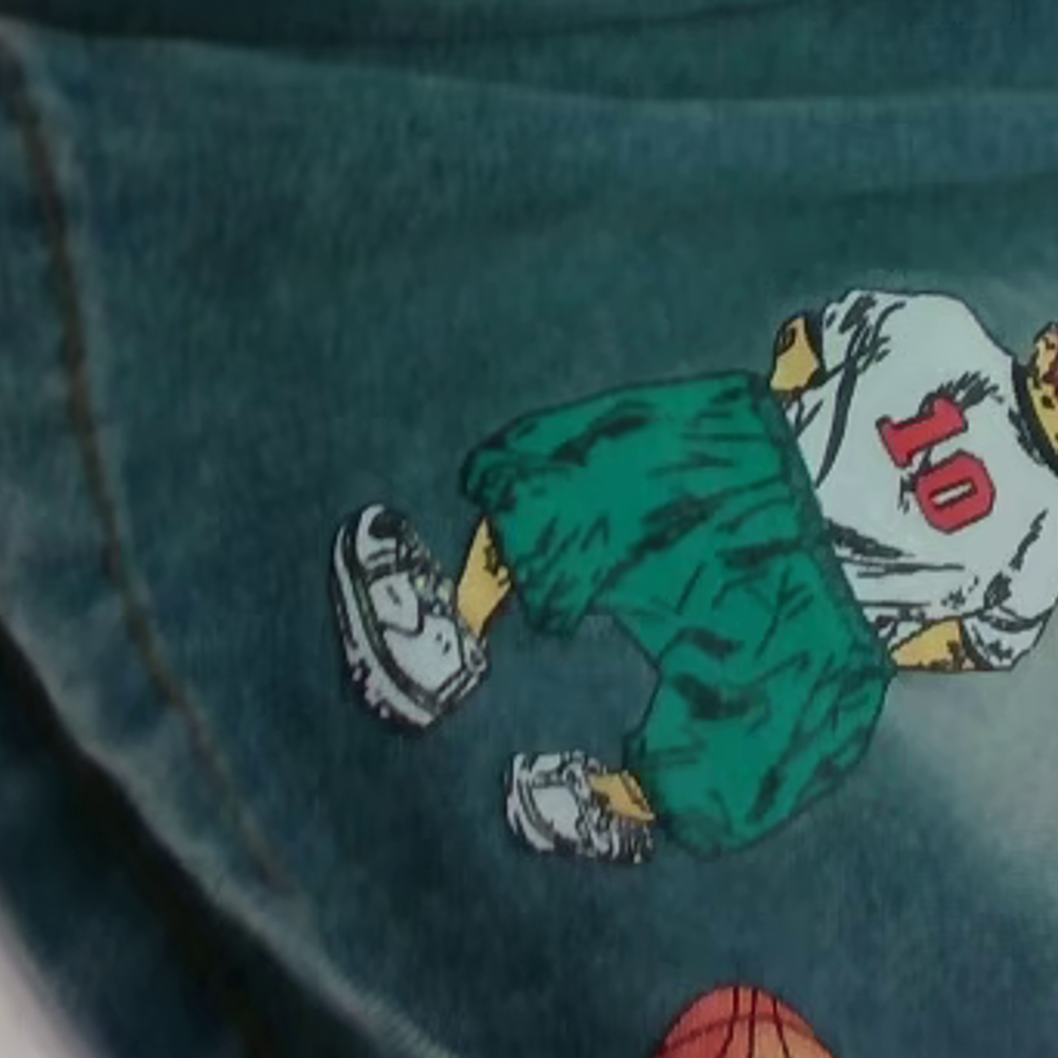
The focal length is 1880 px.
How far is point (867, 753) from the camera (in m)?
0.248
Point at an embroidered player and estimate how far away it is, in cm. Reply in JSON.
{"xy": [771, 552], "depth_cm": 25.1}
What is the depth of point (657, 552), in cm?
23.7
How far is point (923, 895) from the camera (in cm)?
24.5
